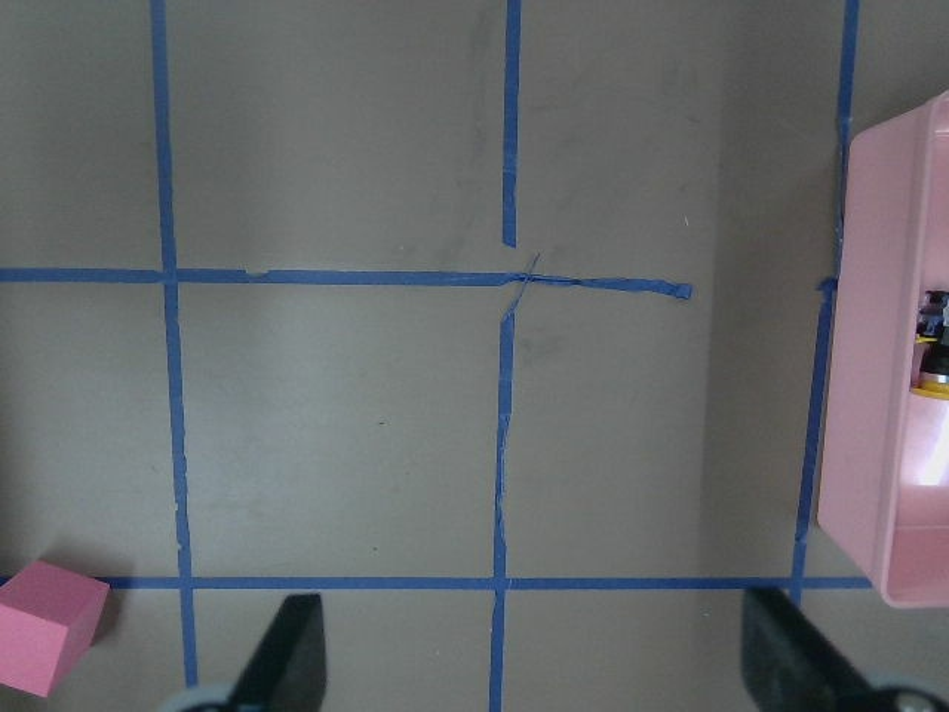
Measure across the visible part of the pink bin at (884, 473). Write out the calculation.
Physical size ≈ 30.7 cm
Edges: (883, 123), (883, 598)
Size in pixels = 598 − 123 = 475 px
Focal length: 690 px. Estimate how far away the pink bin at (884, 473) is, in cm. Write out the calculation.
Depth = focal length × physical size ÷ size in pixels = 690 × 30.7 ÷ 475 = 44.6 cm
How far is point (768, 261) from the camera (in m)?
0.506
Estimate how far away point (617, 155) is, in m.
0.491
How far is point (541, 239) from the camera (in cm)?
49.9
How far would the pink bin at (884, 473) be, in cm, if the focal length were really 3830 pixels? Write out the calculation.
Depth = focal length × physical size ÷ size in pixels = 3830 × 30.7 ÷ 475 = 247.5 cm
